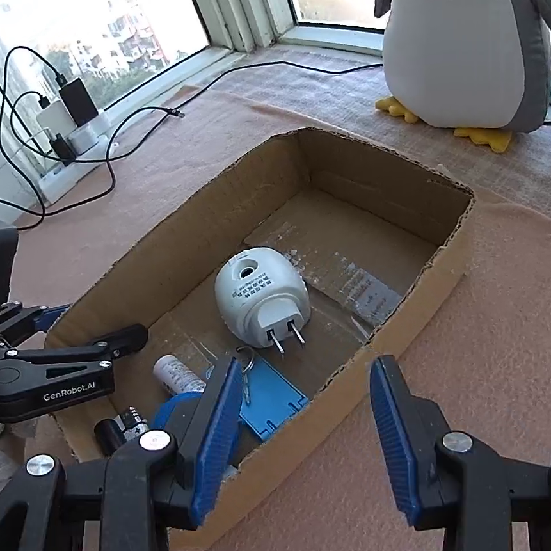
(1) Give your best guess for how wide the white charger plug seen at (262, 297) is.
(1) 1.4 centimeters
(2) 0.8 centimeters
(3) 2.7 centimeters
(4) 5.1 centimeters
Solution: 4
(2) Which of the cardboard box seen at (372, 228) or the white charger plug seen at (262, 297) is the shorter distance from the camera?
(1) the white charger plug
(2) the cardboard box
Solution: 1
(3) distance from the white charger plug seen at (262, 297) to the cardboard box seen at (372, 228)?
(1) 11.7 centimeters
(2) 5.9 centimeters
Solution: 1
